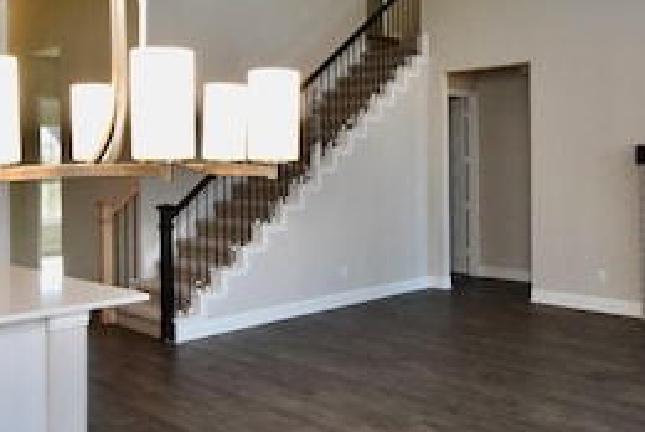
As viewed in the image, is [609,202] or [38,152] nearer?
[609,202]

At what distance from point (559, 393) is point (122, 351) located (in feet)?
10.9

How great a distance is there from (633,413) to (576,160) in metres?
3.46

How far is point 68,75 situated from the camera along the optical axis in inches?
319

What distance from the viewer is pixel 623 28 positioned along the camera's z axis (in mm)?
7065

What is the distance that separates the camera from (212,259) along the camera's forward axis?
712 cm

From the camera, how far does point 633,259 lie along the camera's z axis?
7.20 m

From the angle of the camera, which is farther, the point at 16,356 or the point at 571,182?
the point at 571,182

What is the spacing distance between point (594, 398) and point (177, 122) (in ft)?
12.8

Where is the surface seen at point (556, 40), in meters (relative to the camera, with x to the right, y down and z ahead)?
(2.35, -1.77, 7.52)

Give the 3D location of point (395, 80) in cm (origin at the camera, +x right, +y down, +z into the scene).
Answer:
(82, -153, 840)

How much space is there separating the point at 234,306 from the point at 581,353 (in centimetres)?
292

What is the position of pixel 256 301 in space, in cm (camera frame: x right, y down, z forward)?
(-61, 76, 700)

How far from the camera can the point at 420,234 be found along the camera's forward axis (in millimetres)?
8701

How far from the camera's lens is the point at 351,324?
274 inches

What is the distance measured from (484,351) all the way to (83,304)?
3525 mm

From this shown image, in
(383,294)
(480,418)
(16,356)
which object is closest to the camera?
(16,356)

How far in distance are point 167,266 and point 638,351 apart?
3816 mm

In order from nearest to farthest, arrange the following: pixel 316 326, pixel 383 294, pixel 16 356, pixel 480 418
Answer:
pixel 16 356 → pixel 480 418 → pixel 316 326 → pixel 383 294

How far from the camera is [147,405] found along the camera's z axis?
478 cm

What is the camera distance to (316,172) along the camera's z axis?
24.5 feet

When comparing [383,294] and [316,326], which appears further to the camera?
[383,294]

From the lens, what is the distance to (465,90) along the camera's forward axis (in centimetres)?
906
